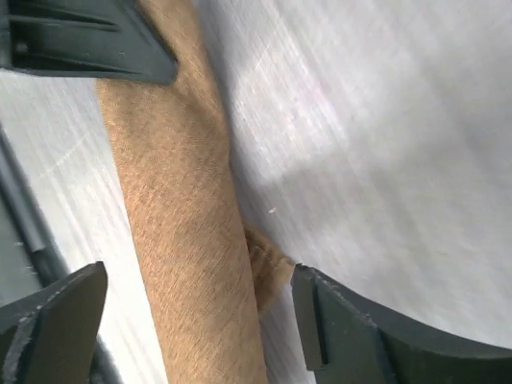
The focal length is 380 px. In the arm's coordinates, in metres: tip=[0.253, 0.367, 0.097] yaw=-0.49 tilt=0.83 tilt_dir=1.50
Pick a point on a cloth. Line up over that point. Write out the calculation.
Cloth: at (211, 271)
Going straight down, the gripper lands at: (248, 249)
Offset right in the picture ≈ -0.013 m
Offset up in the picture ≈ -0.010 m
Picture right, in the arm's axes = (cos(yaw), sin(yaw)) = (cos(-0.49), sin(-0.49)) = (0.882, -0.471)
Picture up, in the arm's axes = (-sin(yaw), cos(yaw)) = (0.471, 0.882)
Move = offset right × picture right + offset up × picture up = -0.013 × (0.882, -0.471) + (-0.010) × (0.471, 0.882) = (-0.016, -0.003) m
Target = tip + move = (0.253, 0.367) + (-0.016, -0.003) = (0.237, 0.364) m
Length of the move = √((-0.016)² + (-0.003)²) = 0.016 m
Lined up before moving (within 0.02 m)? 0.016 < 0.02, so yes
